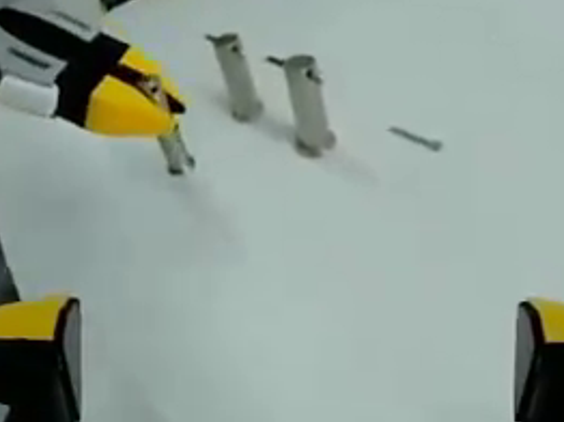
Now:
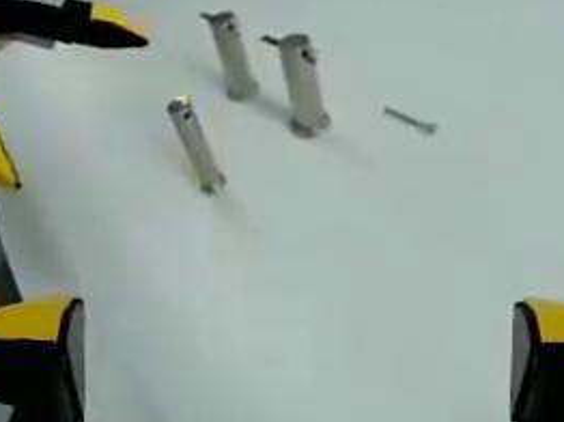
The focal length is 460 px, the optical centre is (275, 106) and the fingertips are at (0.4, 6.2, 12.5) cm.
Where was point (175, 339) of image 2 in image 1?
[183, 353]
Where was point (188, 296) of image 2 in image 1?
[196, 311]
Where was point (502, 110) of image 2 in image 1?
[504, 125]
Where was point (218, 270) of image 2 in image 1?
[224, 285]
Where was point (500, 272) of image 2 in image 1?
[498, 279]
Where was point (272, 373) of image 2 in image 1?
[279, 386]
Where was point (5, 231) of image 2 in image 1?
[10, 250]
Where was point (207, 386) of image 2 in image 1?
[215, 399]
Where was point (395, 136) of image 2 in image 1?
[400, 153]
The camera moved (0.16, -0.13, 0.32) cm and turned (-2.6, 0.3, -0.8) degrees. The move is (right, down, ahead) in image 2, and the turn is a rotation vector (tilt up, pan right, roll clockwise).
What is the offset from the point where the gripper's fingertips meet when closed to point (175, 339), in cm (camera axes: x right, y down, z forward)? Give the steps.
Same point in image 1: (183, 353)
Lens distortion: too large to triangulate
Depth by eye ≈ 19.9 cm
Right of the camera ≈ -4.9 cm
Down from the camera ≈ 11.3 cm
From the fingertips = (right, down, depth) − fingertips = (-4.9, 11.3, 19.9) − (0.4, 6.2, 12.5) = (-5.3, 5.1, 7.4) cm
Between the fingers? no
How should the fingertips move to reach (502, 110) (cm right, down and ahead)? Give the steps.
Same point in image 1: (504, 125)
Lens distortion: too large to triangulate
Depth by eye ≈ 27.6 cm
Right of the camera ≈ 14.9 cm
Down from the camera ≈ 0.3 cm
From the fingertips = (right, down, depth) − fingertips = (14.9, 0.3, 27.6) − (0.4, 6.2, 12.5) = (14.5, -5.9, 15.1) cm
Between the fingers? no
